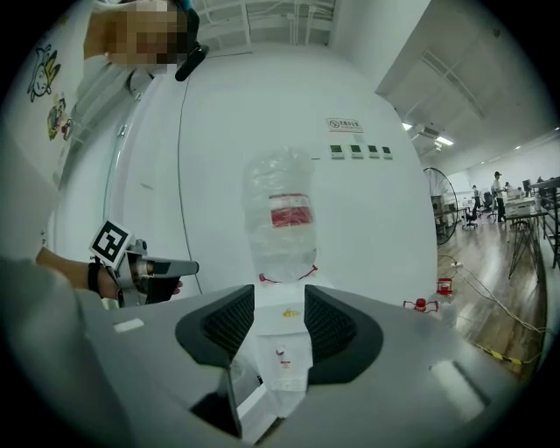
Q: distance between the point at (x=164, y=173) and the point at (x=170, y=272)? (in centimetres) about 83.4 cm
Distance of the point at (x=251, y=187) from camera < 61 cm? yes
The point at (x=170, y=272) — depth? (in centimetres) about 17.1 cm
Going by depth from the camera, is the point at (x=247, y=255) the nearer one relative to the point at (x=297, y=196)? no
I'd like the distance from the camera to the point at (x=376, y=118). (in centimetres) about 72.3 cm
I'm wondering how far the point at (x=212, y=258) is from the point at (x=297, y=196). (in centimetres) about 52.4 cm
